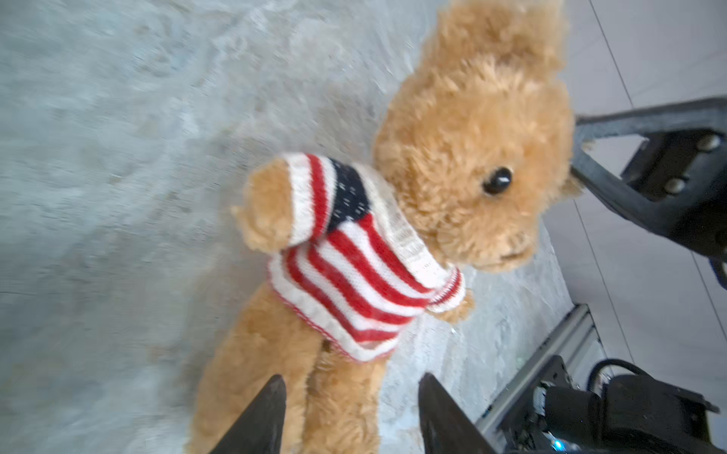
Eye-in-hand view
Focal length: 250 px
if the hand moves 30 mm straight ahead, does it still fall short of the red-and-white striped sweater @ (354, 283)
Yep
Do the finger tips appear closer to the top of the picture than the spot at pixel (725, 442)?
Yep
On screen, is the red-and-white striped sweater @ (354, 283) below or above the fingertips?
Above
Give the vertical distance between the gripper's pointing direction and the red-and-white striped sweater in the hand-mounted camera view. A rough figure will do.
10 mm up
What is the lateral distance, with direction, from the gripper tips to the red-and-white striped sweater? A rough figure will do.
3 mm to the right
